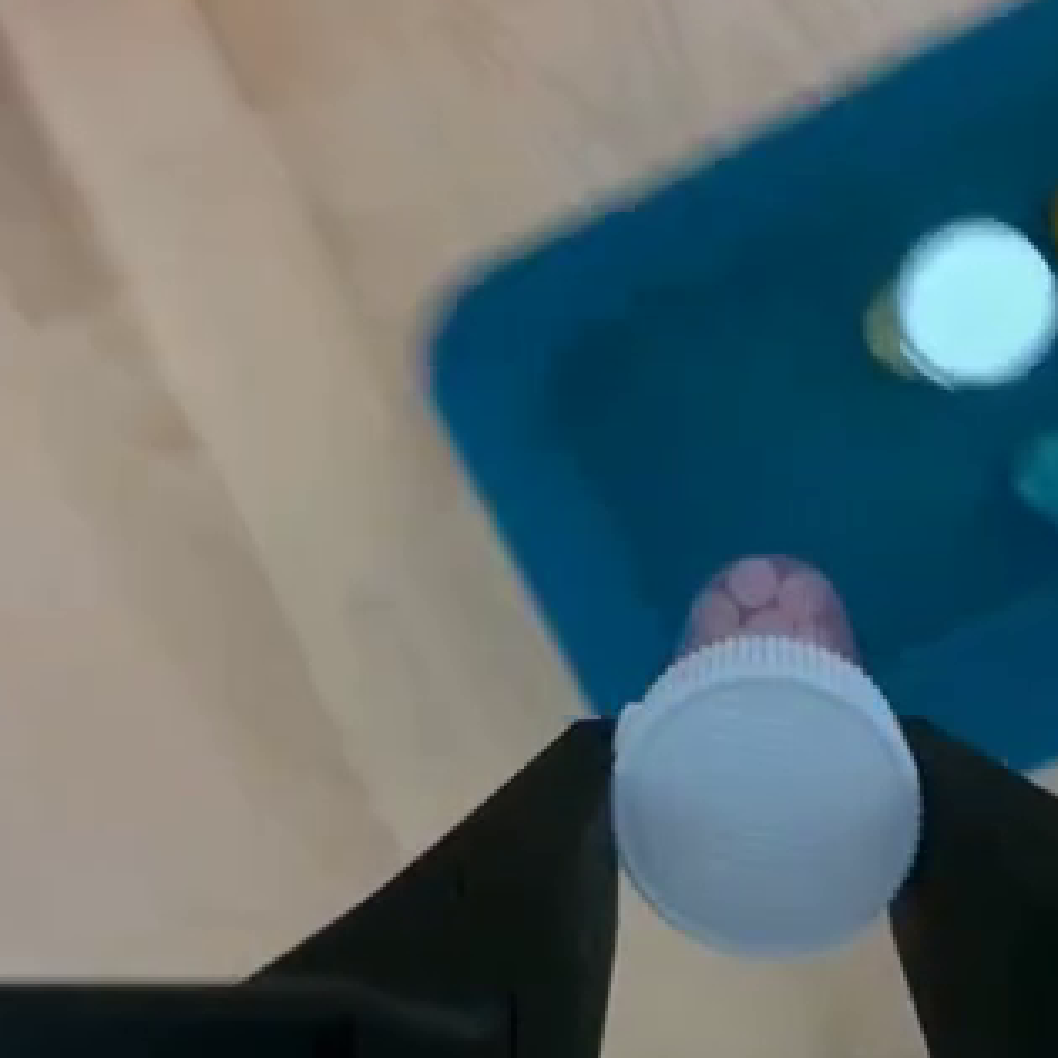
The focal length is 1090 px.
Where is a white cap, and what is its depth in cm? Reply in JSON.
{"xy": [770, 787], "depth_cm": 9.1}
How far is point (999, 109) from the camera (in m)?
0.23
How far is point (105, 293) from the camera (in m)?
0.25
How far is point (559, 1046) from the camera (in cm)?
7.2
